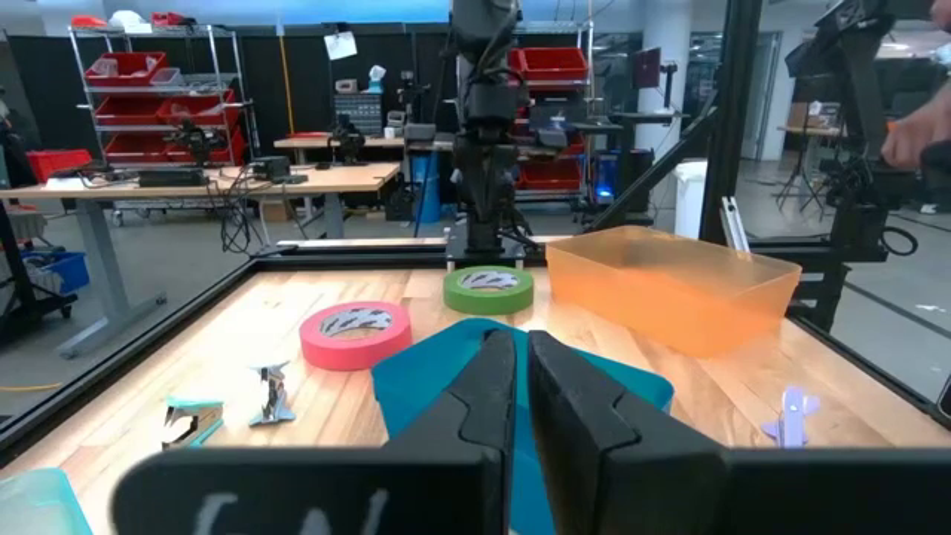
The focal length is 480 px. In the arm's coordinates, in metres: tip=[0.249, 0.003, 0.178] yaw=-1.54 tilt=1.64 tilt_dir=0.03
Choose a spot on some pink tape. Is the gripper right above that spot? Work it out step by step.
Pink tape: at (335, 354)
Spot straight below the gripper: below the picture
Error right in the picture ≈ -0.155 m
Error up in the picture ≈ 0.328 m
Picture right, in the arm's axes = (cos(yaw), sin(yaw)) = (cos(-1.54), sin(-1.54)) = (0.031, -1.000)
Picture up, in the arm's axes = (-sin(yaw), cos(yaw)) = (1.000, 0.031)
Move = error right × picture right + error up × picture up = -0.155 × (0.031, -1.000) + 0.328 × (1.000, 0.031) = (0.323, 0.165) m
Goal = tip + move = (0.249, 0.003) + (0.323, 0.165) = (0.572, 0.168) m
Distance to move = √(0.323² + 0.165²) = 0.363 m
Lined up (within 0.02 m)? 0.363 ≥ 0.02, so no
